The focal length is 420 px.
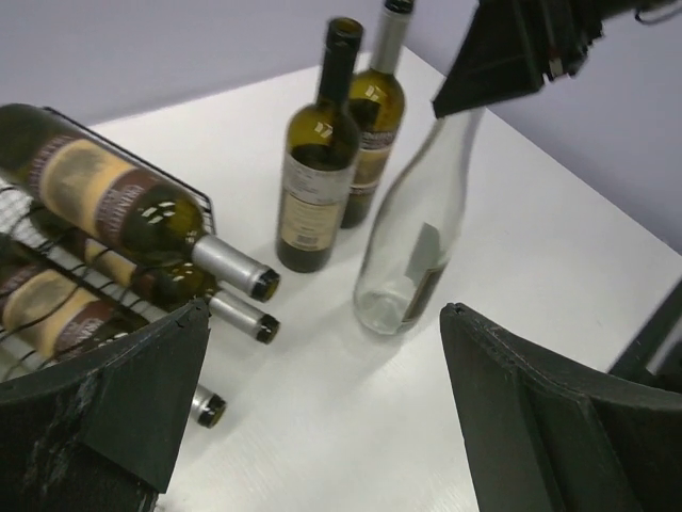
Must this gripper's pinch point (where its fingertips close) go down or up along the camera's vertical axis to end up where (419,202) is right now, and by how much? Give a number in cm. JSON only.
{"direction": "up", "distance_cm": 7.0}

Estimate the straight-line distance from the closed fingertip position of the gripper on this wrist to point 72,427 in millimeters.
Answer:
86

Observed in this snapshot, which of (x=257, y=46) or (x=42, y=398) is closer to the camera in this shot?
(x=42, y=398)

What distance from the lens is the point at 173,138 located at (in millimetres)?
626

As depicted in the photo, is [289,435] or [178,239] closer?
[178,239]

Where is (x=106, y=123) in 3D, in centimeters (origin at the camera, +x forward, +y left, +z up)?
(62.0, 35.7, 20.7)

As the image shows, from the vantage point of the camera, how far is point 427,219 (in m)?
0.367

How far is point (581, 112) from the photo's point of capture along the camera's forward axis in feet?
2.388

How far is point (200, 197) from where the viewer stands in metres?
0.376

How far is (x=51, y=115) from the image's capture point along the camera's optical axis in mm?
377

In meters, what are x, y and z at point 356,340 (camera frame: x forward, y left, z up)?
(0.489, -0.015, -0.093)

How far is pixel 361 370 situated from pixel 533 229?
37.6cm

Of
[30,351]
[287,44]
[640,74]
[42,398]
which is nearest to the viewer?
[42,398]

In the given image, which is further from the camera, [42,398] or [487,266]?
[487,266]

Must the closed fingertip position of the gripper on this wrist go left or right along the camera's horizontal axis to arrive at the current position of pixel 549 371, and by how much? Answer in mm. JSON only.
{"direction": "right", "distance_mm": 48}

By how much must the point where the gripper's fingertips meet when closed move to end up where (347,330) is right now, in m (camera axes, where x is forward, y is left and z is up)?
(0.346, -0.011, -0.063)

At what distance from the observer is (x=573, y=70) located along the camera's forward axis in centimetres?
24.5

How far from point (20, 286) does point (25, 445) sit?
15.15 inches

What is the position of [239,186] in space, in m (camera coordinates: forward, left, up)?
(0.595, 0.149, 0.107)

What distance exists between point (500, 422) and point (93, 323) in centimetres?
36.5

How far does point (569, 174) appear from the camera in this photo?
757 millimetres

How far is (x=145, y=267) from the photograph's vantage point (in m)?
0.348

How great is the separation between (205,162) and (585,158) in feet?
2.176

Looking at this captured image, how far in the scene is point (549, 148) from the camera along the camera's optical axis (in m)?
0.799

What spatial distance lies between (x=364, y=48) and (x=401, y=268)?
653mm

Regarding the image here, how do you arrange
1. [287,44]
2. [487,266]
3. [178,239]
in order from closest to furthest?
[178,239], [487,266], [287,44]

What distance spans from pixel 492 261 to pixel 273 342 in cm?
33.4
